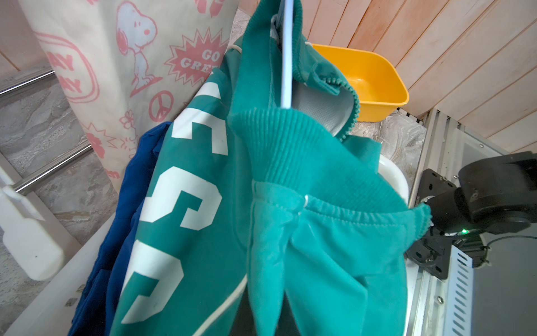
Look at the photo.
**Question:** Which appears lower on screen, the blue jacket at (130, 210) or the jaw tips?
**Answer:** the jaw tips

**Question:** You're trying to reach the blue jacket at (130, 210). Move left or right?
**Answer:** left

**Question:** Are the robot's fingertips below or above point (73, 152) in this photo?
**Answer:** below

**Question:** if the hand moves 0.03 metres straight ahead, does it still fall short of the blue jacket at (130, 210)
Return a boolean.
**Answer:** true

